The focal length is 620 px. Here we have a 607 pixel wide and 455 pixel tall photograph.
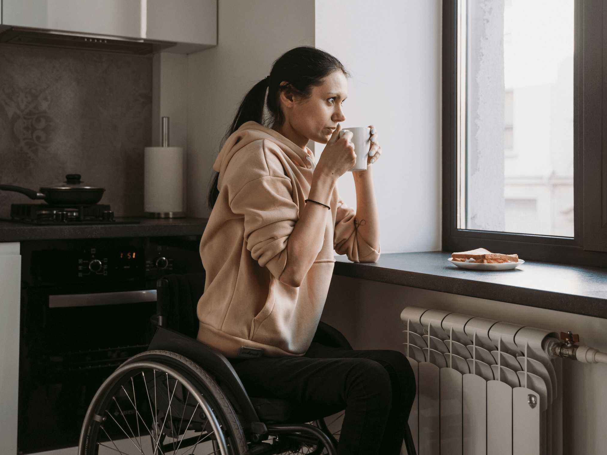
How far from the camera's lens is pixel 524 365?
4.39 feet

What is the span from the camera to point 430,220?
2088 mm

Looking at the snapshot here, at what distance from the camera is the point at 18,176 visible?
7.91ft

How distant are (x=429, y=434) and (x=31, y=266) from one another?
1.24 meters

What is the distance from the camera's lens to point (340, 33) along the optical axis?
6.16 feet

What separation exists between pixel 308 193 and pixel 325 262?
180 millimetres

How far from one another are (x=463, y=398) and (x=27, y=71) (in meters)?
2.02

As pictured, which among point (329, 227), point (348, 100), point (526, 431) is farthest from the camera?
point (348, 100)

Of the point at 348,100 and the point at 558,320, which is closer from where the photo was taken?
the point at 558,320

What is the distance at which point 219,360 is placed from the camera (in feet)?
4.12

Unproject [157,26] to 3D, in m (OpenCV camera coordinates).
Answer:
(-0.54, -0.74, 2.29)

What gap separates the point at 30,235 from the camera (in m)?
1.82

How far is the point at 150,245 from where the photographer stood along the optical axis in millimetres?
2060

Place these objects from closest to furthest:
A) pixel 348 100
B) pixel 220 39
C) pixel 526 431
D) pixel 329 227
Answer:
1. pixel 526 431
2. pixel 329 227
3. pixel 348 100
4. pixel 220 39

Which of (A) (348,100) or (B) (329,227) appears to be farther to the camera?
(A) (348,100)

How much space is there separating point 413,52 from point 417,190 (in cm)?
46

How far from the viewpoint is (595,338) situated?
1.33 m

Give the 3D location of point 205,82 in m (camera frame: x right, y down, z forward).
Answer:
(-0.39, -0.58, 2.48)

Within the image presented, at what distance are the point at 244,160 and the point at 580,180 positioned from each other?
2.99 feet

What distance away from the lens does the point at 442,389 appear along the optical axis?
153cm

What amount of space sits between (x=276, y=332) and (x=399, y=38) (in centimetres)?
110

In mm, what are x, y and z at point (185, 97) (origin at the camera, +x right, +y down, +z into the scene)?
(-507, -558, 2648)

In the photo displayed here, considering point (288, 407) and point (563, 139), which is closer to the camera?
point (288, 407)
